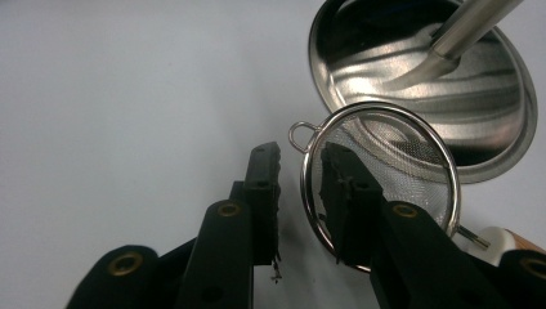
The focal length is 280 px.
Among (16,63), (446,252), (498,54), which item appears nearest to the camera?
(446,252)

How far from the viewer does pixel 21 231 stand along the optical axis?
0.110 m

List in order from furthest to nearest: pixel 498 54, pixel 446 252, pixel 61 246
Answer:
pixel 498 54, pixel 61 246, pixel 446 252

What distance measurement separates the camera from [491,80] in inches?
6.62

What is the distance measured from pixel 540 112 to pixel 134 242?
0.240 metres

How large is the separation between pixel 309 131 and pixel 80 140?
0.352 ft

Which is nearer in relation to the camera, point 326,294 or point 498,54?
point 326,294

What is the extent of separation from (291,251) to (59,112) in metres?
0.123

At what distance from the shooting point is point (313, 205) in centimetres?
8.7

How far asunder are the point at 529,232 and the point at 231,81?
0.175m

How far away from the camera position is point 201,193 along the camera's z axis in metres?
0.125

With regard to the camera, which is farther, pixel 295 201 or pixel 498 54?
pixel 498 54

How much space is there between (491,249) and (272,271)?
88mm

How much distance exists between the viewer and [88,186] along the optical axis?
119 mm

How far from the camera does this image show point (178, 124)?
0.135 meters

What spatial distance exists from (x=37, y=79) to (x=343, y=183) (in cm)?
14.8

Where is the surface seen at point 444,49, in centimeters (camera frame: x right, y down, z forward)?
(9.2, -5.6, 14.9)

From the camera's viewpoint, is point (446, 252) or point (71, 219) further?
point (71, 219)

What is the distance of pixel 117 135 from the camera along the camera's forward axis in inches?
5.04

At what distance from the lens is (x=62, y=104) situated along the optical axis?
12.9 centimetres

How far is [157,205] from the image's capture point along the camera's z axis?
4.76 inches

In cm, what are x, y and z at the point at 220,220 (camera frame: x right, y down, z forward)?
(-1.2, 1.6, 6.7)

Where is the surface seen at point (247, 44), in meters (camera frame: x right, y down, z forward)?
(-0.014, -0.062, 0.157)
